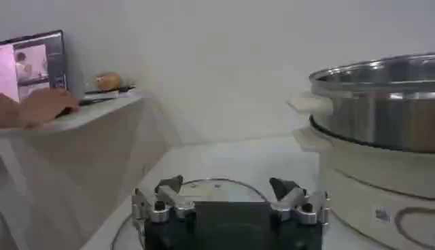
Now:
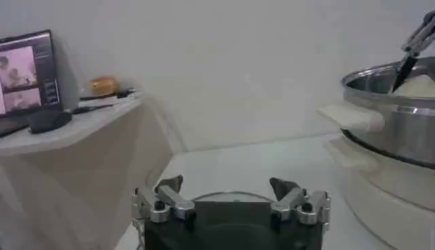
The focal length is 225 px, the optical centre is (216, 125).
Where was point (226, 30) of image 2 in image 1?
[220, 32]
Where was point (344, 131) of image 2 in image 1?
[311, 121]
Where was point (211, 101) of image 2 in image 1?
[205, 98]
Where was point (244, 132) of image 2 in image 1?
[236, 129]
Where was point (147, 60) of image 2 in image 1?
[147, 59]
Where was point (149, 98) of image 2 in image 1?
[149, 94]
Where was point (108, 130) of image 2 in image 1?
[110, 123]
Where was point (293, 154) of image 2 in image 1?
[279, 149]
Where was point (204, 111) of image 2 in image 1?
[199, 107]
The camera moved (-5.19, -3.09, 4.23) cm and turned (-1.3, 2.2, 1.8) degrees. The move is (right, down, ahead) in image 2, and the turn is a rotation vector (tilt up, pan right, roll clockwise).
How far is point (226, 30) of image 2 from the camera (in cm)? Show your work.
Same point in image 1: (220, 32)
Lens distortion: small
Without the rotation = (220, 32) rotated by (1.3, -2.2, -1.8) degrees = (208, 26)
Disparity in x = 208 - 226 = -18 px
Pixels from centre = 208 - 216 = -8 px
Depth = (focal length * move right - pixels from centre * move ahead) / disparity = (225 * (-5.19) - (-8) * 4.23) / (-18) = (-1167.75 - (-33.84)) / (-18) = -1133.91 / (-18) = 63.0 cm
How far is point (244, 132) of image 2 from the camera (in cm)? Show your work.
Same point in image 1: (236, 129)
Lens distortion: small
Without the rotation = (236, 129) rotated by (1.3, -2.2, -1.8) degrees = (227, 123)
Disparity in x = 227 - 244 = -17 px
Pixels from centre = 227 - 216 = 11 px
Depth = (focal length * move right - pixels from centre * move ahead) / disparity = (225 * (-5.19) - 11 * 4.23) / (-17) = (-1167.75 - 46.53) / (-17) = -1214.28 / (-17) = 71.4 cm
